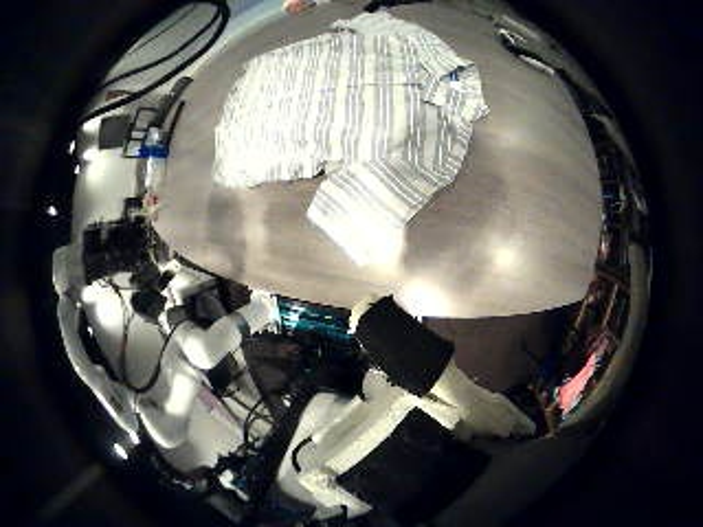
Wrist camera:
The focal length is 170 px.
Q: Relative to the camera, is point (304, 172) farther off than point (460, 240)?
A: yes
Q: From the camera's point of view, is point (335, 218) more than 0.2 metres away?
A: yes
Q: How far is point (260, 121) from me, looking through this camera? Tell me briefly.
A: Around 0.314 metres.
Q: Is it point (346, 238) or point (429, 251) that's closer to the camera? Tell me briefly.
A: Looks like point (429, 251).
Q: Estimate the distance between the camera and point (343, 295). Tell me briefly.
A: 0.364 metres or so.
